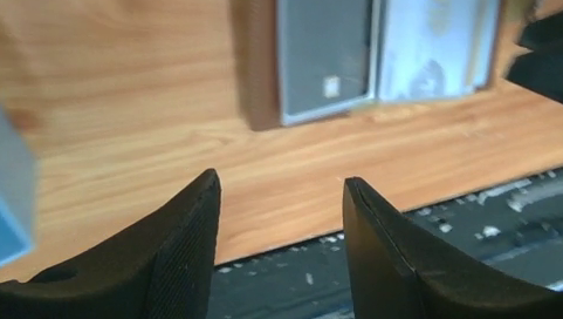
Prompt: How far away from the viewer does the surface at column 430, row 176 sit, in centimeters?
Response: 33.7 cm

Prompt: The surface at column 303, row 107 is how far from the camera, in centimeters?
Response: 26.2 cm

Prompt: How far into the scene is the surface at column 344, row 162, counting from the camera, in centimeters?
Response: 30.9 cm

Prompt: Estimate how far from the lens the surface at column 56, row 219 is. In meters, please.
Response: 0.266 m

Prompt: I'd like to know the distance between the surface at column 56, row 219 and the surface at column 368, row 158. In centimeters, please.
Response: 18.0 cm

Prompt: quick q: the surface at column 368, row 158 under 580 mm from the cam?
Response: yes

